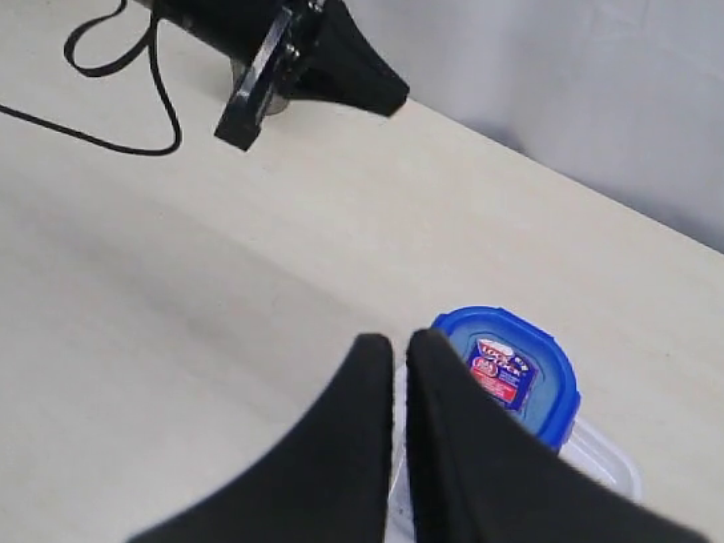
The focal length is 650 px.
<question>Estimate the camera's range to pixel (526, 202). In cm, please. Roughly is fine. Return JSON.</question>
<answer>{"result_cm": 68}</answer>
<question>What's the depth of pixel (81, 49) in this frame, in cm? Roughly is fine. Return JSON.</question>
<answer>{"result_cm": 76}</answer>
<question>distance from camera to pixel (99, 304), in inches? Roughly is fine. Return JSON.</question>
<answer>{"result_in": 22}</answer>
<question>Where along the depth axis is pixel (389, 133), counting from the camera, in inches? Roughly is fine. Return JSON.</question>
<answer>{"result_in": 29}</answer>
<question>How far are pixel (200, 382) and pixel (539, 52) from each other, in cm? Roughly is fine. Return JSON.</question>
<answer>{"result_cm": 45}</answer>
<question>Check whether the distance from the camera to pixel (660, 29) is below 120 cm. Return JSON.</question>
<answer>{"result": true}</answer>
